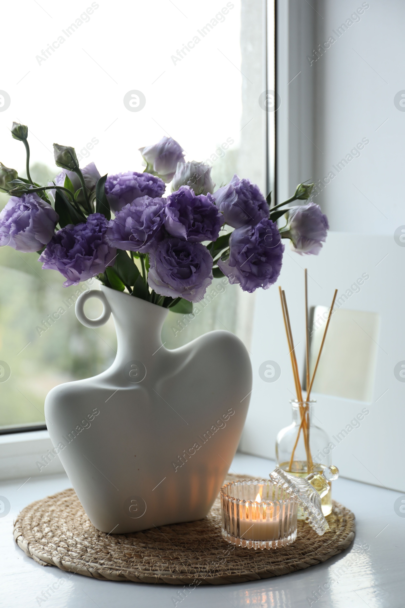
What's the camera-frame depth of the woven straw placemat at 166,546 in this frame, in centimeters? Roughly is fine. 91 cm
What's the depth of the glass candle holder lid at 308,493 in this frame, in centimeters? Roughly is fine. 92 cm
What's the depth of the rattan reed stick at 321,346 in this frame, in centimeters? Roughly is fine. 103 cm
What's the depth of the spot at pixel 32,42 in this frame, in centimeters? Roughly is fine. 120 cm
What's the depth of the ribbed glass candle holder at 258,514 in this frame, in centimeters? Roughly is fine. 91 cm
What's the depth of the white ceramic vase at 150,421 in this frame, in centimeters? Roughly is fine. 94 cm
